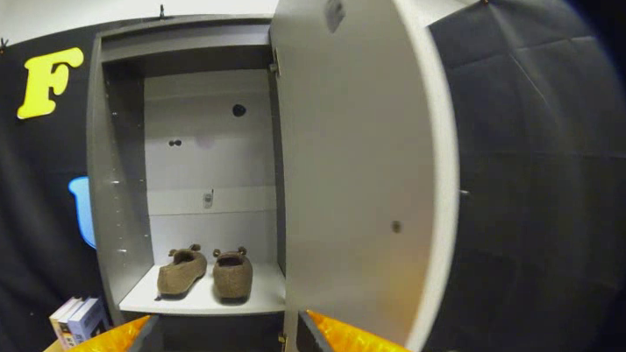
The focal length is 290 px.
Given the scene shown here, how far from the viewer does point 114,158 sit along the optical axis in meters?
0.466

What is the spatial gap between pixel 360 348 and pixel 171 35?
0.596 meters

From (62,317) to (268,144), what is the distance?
730mm

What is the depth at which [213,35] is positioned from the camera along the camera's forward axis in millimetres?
472

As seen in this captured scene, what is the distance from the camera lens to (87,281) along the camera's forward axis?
62.9cm

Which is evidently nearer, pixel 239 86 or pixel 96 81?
pixel 96 81

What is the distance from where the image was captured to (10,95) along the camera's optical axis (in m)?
0.560

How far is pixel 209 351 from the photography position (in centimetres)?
50.8

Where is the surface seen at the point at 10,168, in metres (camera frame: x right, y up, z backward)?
(-0.951, 0.058, -0.538)

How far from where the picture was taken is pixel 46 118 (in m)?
0.631

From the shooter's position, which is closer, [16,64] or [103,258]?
[103,258]

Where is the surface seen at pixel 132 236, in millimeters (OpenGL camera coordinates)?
(-392, -154, -531)

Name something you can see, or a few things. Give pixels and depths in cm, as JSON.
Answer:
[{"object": "grey shoe cabinet", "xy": [116, 168], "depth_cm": 47.3}]

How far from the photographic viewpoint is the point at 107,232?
412mm

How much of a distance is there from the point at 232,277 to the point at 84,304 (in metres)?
0.418

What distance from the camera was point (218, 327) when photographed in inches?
24.39

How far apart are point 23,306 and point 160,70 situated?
3.271ft
